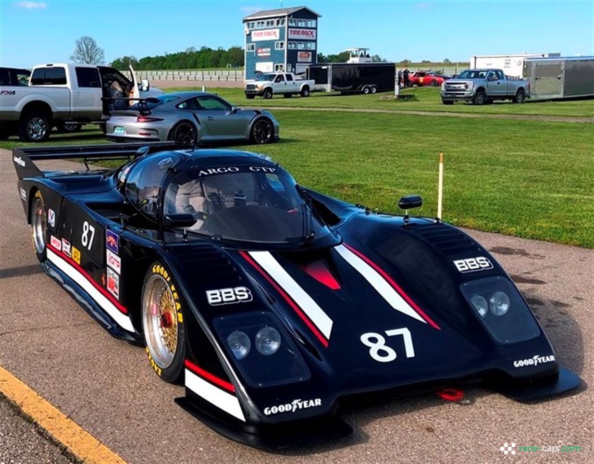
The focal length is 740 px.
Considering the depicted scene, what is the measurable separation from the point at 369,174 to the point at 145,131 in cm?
622

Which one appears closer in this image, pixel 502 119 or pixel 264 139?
pixel 264 139

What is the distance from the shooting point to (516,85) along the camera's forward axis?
129 ft

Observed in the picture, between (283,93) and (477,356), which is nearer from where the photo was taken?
(477,356)

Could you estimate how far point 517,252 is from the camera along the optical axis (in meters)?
8.04

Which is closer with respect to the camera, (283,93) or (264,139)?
(264,139)

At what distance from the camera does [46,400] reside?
431 cm

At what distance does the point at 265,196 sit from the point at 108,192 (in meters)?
1.70

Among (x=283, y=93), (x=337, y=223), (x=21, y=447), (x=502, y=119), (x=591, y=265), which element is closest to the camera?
(x=21, y=447)

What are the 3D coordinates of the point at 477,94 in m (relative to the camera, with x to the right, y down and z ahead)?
(9.17, -7.00, 37.91)

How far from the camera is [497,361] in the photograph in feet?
14.1

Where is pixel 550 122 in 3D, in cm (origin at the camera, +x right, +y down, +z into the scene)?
(867, -374, 2547)

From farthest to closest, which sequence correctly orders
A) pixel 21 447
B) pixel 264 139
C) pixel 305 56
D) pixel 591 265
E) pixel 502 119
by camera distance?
pixel 305 56 → pixel 502 119 → pixel 264 139 → pixel 591 265 → pixel 21 447

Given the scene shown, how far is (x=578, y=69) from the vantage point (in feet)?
140

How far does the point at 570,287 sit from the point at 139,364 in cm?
398

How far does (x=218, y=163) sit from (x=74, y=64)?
1687 cm

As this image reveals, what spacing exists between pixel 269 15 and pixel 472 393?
261 feet

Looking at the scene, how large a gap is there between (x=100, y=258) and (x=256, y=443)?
7.70 feet

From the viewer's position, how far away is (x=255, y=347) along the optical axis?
394 cm

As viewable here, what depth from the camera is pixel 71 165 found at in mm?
15188

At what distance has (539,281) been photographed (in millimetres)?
6938

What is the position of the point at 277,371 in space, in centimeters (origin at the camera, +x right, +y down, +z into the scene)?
(-10, 72, 385)

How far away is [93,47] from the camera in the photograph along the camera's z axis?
76.7 metres
